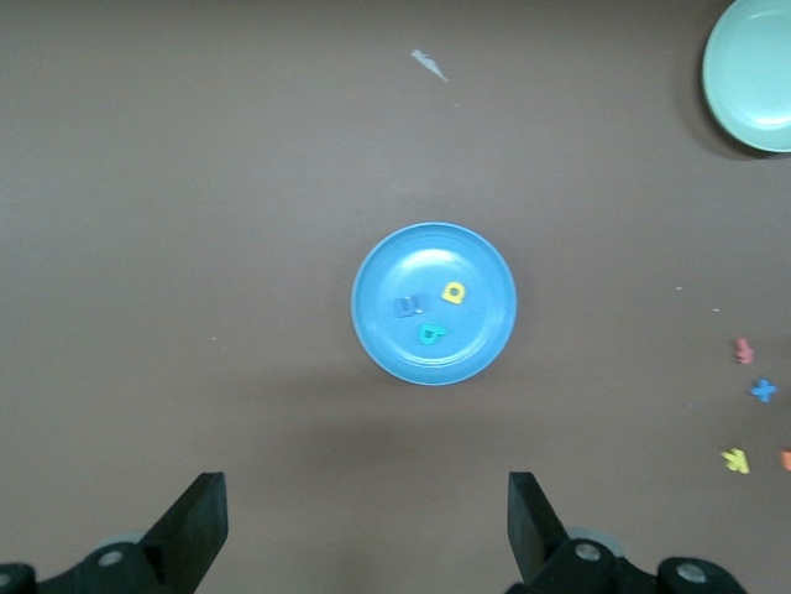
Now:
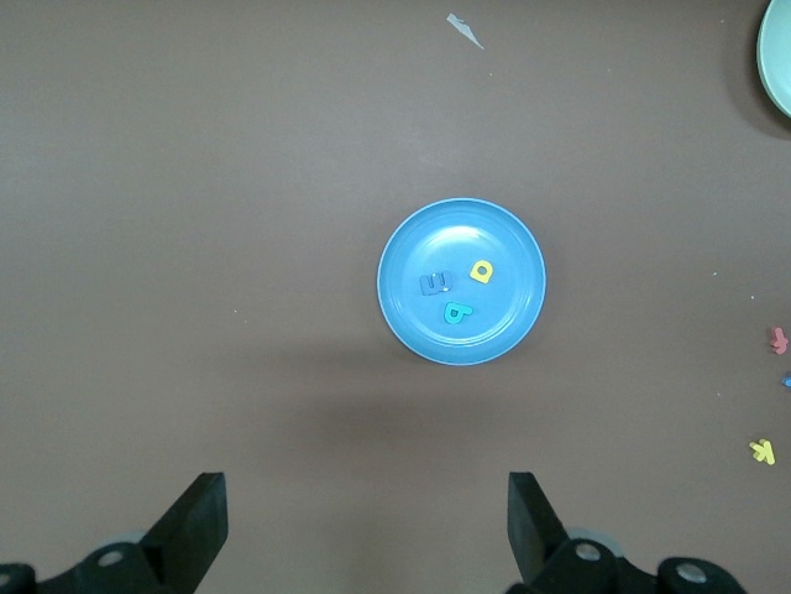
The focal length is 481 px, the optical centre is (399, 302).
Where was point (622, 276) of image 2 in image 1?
[590, 293]
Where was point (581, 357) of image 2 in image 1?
[554, 373]
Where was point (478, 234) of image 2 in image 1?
[450, 256]
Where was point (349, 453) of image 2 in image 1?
[330, 476]
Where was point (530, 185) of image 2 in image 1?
[498, 208]
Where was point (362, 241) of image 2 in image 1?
[337, 267]
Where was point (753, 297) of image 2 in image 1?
[716, 310]
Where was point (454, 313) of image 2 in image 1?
[428, 334]
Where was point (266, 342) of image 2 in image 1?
[245, 368]
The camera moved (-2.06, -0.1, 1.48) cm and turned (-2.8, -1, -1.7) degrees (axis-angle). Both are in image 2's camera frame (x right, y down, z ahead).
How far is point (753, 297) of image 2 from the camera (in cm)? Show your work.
Same point in image 1: (716, 310)
Lens distortion: small
Without the rotation = (716, 310) rotated by (2.8, 1, 1.7) degrees = (728, 296)
Parallax in x = 728 − 753 = -25 px
Pixels from centre = 728 − 399 = 329 px
Depth = (focal length × move right − pixels from centre × move ahead) ÷ parallax = (481 × (-2.06) − 329 × 1.48) ÷ (-25) = (-990.86 − 486.92) ÷ (-25) = -1477.78 ÷ (-25) = 59.1 cm
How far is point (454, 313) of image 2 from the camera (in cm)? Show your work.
Same point in image 1: (428, 334)
Lens distortion: small
Without the rotation = (428, 334) rotated by (2.8, 1, 1.7) degrees = (436, 311)
Parallax in x = 436 − 454 = -18 px
Pixels from centre = 436 − 399 = 37 px
Depth = (focal length × move right − pixels from centre × move ahead) ÷ parallax = (481 × (-2.06) − 37 × 1.48) ÷ (-18) = (-990.86 − 54.76) ÷ (-18) = -1045.62 ÷ (-18) = 58.1 cm
